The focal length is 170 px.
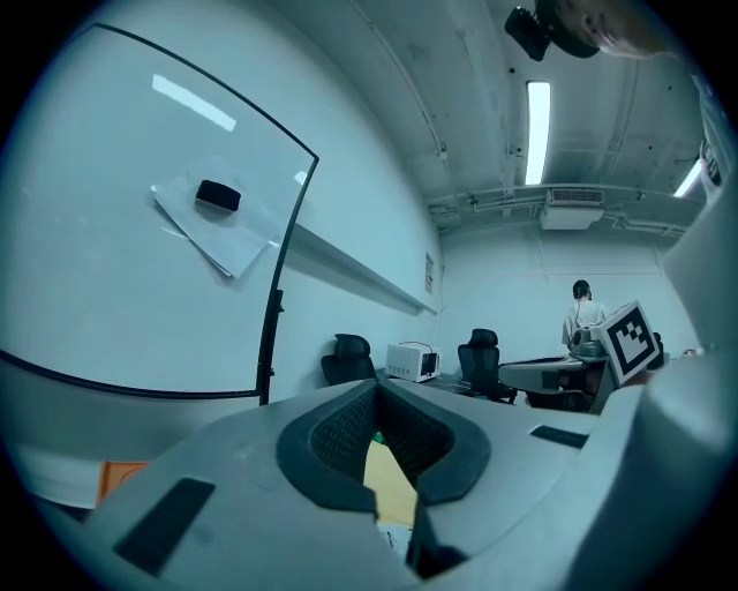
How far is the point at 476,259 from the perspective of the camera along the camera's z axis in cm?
270.4

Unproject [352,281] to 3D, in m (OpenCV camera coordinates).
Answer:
(-0.138, -0.100, 1.223)

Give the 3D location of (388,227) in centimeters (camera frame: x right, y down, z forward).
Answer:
(13.3, -54.9, 135.9)

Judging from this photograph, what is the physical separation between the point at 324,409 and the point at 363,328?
1283 millimetres

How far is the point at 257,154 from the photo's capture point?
0.379 meters

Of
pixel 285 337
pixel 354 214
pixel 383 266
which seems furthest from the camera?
pixel 383 266

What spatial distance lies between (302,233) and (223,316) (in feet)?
1.749

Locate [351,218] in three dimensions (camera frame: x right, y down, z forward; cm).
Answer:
(-12.2, -45.3, 97.4)

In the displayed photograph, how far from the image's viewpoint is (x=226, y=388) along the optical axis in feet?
1.124

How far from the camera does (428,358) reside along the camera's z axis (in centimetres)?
123.6

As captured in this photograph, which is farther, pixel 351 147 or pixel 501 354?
pixel 501 354

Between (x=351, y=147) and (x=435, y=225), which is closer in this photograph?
(x=351, y=147)

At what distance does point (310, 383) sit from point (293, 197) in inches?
36.68

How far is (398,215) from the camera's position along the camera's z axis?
5.069 ft

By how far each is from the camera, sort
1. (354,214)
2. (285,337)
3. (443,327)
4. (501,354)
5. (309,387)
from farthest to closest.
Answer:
(443,327)
(501,354)
(354,214)
(309,387)
(285,337)

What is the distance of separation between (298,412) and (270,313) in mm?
482

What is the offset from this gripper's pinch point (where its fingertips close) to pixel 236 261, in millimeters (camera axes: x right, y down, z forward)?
(-351, -140, 265)

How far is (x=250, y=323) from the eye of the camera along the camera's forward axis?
415 mm

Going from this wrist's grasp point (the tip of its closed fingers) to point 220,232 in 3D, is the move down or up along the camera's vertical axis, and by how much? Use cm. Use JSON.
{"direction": "up", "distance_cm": 20.8}

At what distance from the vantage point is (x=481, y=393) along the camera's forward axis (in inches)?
56.25

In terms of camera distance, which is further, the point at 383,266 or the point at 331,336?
the point at 383,266

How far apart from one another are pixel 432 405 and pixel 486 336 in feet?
6.303

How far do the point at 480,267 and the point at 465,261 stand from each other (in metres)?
0.280

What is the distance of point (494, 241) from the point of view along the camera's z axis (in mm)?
2586

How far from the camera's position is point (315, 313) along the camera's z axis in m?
0.951

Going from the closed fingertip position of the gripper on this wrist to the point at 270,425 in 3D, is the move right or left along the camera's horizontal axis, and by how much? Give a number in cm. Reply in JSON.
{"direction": "left", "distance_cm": 4.7}

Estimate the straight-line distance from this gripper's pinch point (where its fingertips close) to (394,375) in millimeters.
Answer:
1262
